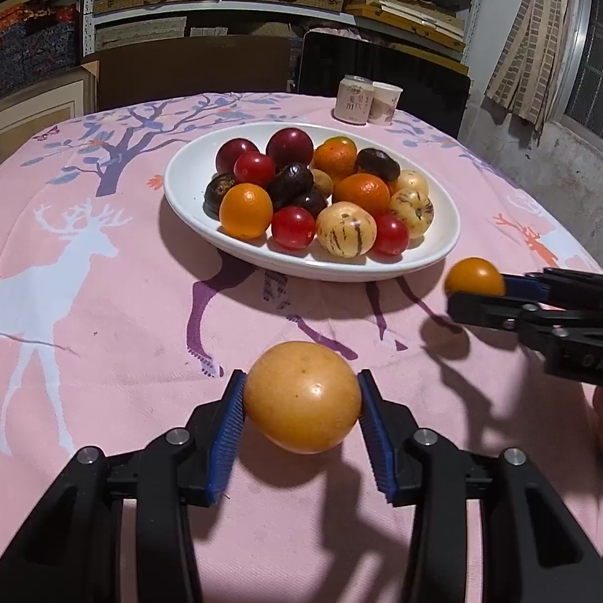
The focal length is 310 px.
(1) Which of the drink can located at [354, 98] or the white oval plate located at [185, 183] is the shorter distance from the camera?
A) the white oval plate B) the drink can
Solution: A
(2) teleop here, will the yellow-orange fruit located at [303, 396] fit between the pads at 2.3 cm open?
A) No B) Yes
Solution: A
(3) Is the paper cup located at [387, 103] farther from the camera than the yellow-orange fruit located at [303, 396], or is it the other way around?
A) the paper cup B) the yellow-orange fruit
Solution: A
